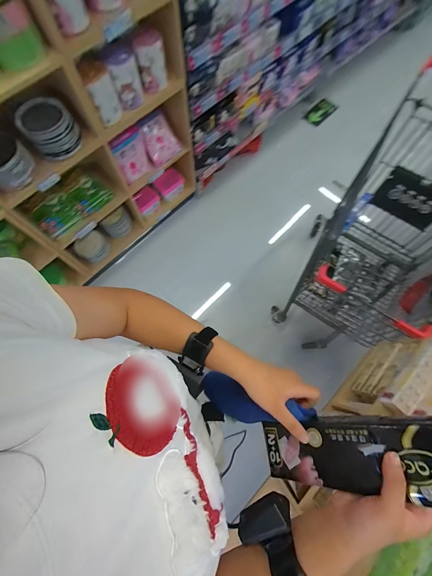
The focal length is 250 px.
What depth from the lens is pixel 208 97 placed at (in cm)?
121.3

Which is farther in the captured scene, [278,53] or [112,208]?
[278,53]

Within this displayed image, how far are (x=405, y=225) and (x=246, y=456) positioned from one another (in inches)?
41.85

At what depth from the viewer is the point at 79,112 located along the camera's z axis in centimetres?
88.9

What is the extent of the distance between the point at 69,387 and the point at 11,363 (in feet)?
0.131

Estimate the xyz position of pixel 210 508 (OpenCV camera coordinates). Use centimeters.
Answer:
(-0.4, 19.3, 22.2)

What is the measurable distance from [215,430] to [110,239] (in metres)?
1.404

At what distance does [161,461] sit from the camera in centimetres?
20.7

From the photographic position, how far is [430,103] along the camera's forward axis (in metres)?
0.789

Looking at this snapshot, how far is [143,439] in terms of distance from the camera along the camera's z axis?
19.9 cm

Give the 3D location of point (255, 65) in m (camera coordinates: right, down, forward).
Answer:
(0.200, -1.135, 1.295)

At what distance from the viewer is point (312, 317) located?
1401 mm

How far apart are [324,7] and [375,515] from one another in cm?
219.0

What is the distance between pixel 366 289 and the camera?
909 millimetres

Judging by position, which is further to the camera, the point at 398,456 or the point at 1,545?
the point at 398,456

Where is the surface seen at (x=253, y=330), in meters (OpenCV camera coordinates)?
(0.232, 0.265, 1.586)

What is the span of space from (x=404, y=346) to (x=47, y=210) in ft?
5.450

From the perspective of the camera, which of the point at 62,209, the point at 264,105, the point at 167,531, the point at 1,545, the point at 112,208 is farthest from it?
the point at 264,105

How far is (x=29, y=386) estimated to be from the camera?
0.166m

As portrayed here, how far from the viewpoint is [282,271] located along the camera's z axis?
1.784 m

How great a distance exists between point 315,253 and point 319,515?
1.021m

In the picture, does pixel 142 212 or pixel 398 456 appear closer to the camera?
pixel 398 456

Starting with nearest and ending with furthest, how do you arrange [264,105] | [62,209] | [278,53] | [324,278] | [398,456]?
[398,456] → [324,278] → [62,209] → [278,53] → [264,105]
